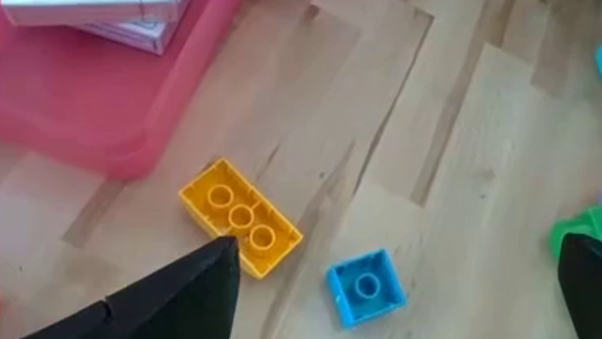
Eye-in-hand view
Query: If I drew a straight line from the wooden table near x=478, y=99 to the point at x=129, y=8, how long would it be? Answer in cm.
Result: 23.8
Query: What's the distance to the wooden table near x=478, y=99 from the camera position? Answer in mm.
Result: 357
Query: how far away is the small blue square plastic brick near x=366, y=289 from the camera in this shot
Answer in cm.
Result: 27.7
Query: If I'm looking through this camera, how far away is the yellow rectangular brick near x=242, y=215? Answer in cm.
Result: 28.3
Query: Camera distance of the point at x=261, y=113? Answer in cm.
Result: 32.9
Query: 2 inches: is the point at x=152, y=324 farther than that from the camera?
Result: yes
